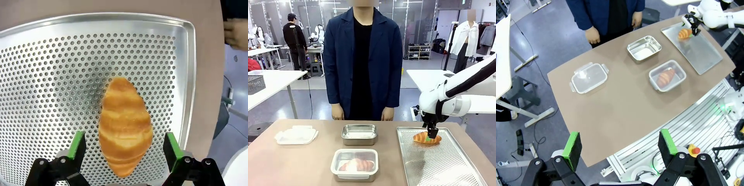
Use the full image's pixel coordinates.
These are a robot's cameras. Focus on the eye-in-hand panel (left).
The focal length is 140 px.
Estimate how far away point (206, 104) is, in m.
0.216
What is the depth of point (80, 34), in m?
0.153
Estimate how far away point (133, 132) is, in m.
0.147
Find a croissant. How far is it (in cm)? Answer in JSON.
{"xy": [125, 126], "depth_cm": 14.6}
